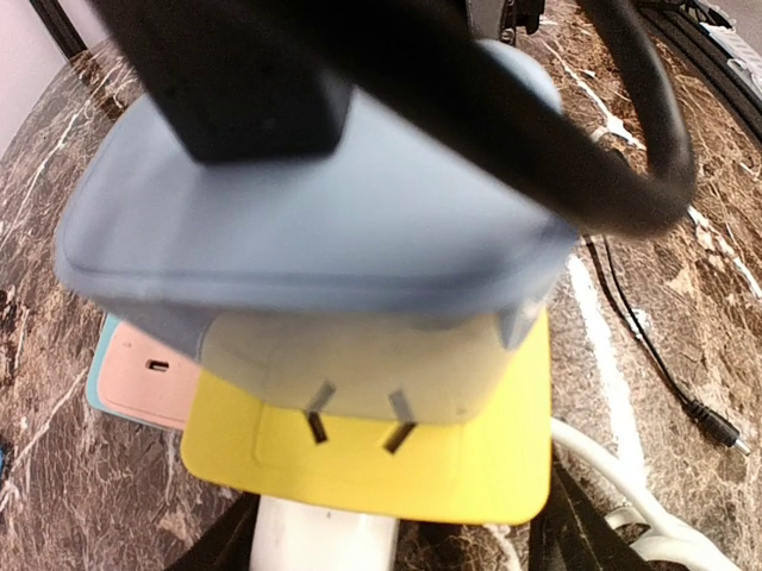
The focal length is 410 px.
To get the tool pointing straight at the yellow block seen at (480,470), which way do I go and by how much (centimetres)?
right 1.7 cm, then up 3.0 cm
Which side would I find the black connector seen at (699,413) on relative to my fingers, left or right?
right
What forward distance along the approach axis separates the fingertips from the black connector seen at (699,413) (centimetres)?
approximately 2.9 cm
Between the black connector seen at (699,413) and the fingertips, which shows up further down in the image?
the fingertips
